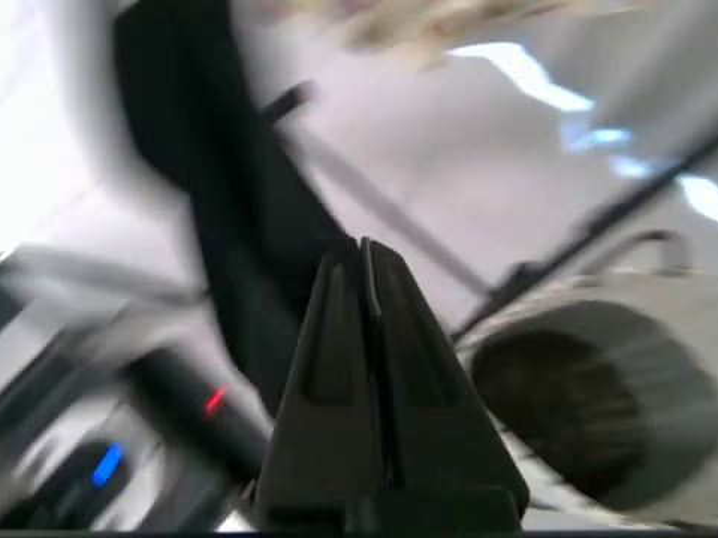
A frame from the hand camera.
Question: Can you tell how far the point at (588, 372) is from the camera, in feet? Return JSON.
Answer: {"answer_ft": 3.2}

Question: Give me the range from the camera to the point at (563, 112). Measure in feet. Return JSON.
Answer: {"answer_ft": 4.4}

Question: Work out how far the point at (588, 372) is from the point at (617, 127). Measure in feet. Return JSON.
Answer: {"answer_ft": 2.3}

Question: Which is the more distant of the point at (584, 452) and the point at (617, 127)? Return JSON.
Answer: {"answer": "point at (617, 127)"}

Question: i need the depth for the point at (78, 78)
Measure in feet. Return JSON.
Answer: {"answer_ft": 3.9}

Question: What is the distance between the camera and the point at (617, 32), in feet? Return JSON.
Answer: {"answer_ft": 4.0}

